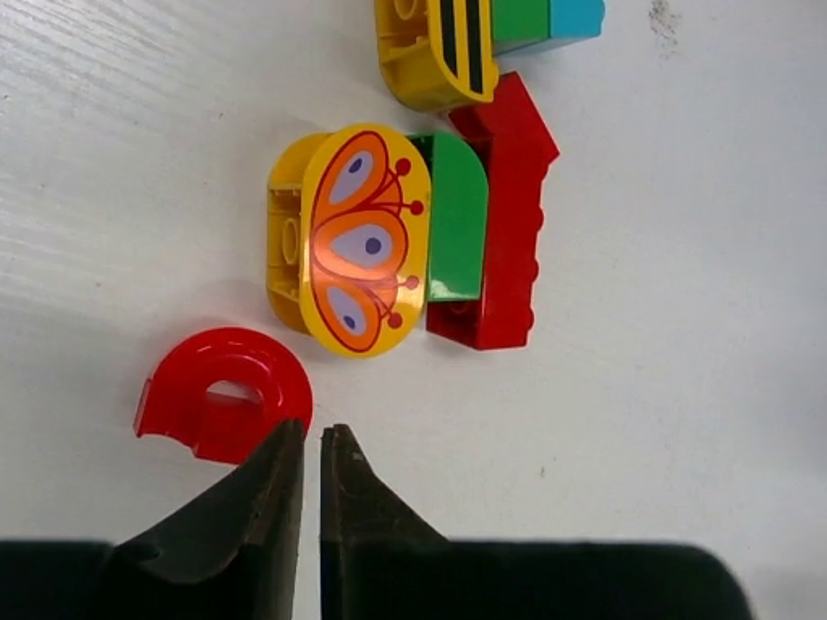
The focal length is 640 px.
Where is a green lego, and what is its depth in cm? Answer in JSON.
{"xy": [457, 170], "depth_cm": 17.6}
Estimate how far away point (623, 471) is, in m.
0.276
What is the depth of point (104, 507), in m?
0.191
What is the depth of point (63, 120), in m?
0.163
